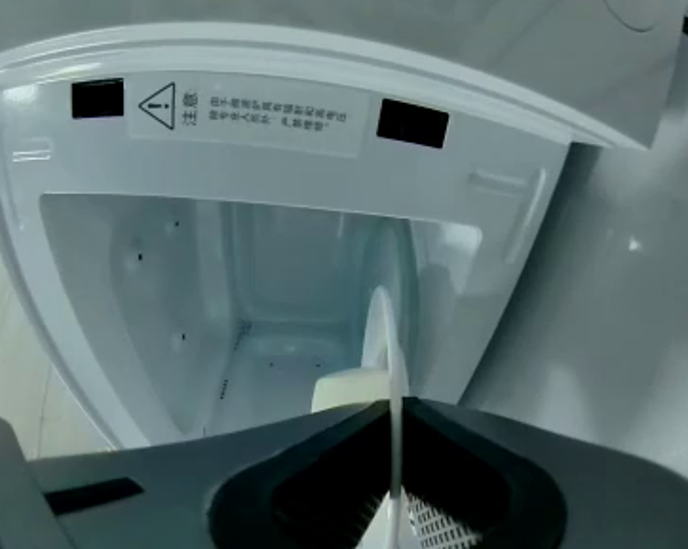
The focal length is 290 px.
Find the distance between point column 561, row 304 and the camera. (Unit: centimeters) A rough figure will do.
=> In camera coordinates, point column 561, row 304 has a depth of 13 centimeters.
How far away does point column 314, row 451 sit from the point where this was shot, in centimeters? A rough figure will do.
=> In camera coordinates, point column 314, row 451 has a depth of 7 centimeters.
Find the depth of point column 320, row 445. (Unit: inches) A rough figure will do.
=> The camera sees point column 320, row 445 at a depth of 3 inches.
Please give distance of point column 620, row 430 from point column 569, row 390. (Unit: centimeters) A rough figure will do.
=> Straight-line distance, point column 620, row 430 to point column 569, row 390: 4 centimeters.
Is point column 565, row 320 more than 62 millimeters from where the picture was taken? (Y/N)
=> Y
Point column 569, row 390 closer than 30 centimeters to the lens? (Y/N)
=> Y
